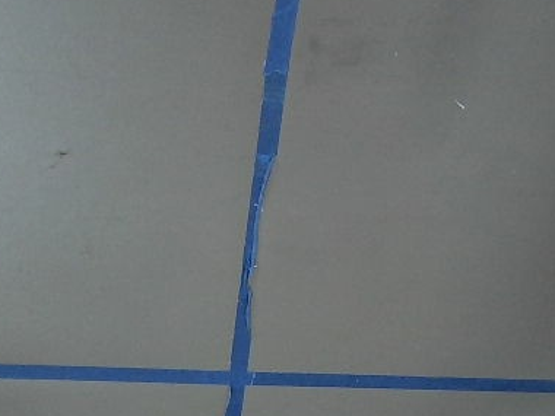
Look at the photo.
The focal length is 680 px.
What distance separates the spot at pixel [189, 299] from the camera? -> 35.2 centimeters
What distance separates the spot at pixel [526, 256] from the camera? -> 35.7 centimeters
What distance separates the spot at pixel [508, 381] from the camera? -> 39.7 centimeters
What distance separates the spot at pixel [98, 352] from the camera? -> 36.3 centimeters
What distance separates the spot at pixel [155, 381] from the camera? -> 37.5 centimeters
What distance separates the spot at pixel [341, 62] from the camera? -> 30.1 centimeters
